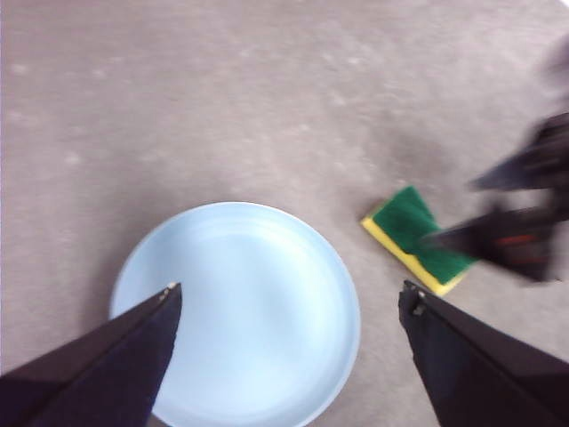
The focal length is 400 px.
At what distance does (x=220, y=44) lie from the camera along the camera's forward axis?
55.1cm

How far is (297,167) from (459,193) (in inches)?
7.97

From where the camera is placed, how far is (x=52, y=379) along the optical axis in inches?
2.95

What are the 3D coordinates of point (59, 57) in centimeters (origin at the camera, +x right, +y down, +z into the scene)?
(-27.5, -18.6, 48.1)

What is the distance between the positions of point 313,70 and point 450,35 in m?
0.286

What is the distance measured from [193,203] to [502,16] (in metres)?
0.704

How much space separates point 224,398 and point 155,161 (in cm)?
24.8

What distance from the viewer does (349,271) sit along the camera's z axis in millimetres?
408

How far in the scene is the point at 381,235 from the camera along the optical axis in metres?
0.421

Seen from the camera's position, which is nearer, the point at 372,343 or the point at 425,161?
the point at 372,343

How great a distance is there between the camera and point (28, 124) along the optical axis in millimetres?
422

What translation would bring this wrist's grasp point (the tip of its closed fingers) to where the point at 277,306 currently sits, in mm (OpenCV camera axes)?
(-13, 54, 243)

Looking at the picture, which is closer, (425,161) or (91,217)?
(91,217)

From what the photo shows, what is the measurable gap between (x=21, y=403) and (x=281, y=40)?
59.0 centimetres

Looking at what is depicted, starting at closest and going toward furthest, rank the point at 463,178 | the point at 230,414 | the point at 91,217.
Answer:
the point at 230,414 → the point at 91,217 → the point at 463,178

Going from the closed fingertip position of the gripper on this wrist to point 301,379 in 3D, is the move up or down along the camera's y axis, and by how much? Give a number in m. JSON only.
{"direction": "down", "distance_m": 0.107}

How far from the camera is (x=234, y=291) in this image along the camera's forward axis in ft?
1.202

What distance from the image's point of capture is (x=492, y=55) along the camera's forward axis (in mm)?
678

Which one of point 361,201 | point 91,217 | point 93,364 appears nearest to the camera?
point 93,364

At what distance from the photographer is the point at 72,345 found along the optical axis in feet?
0.296

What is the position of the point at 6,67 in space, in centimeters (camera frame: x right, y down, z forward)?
(-32.3, -16.7, 45.8)

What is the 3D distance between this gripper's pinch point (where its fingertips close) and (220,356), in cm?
23.6

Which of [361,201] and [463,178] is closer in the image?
[361,201]

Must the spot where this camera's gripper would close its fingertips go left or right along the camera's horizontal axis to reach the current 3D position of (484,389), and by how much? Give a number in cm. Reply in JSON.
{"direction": "right", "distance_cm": 4.0}

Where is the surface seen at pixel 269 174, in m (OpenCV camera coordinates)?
(-0.024, -0.044, 0.452)

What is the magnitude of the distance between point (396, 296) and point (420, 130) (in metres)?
0.249

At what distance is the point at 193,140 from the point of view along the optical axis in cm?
45.5
